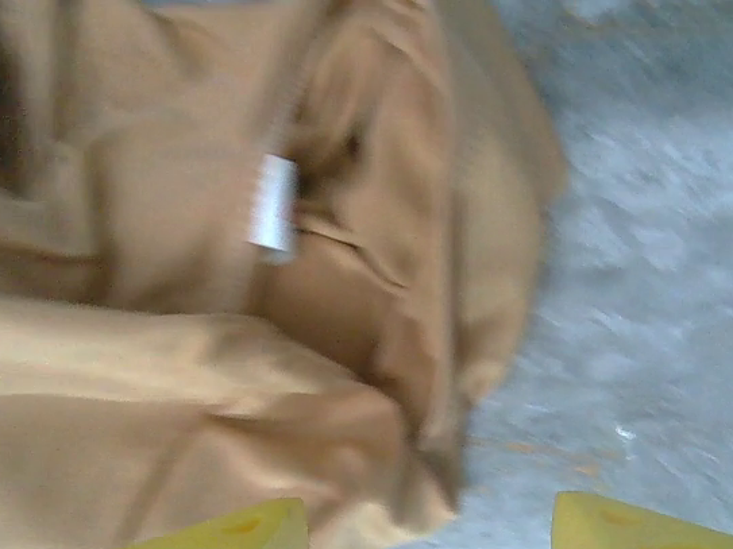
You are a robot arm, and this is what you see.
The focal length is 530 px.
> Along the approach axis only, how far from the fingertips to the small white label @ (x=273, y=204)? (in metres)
0.081
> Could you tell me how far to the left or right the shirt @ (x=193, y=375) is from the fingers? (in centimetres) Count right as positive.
-6.3
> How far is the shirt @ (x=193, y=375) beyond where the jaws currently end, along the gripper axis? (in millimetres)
53
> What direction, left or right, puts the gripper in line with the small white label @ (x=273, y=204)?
left
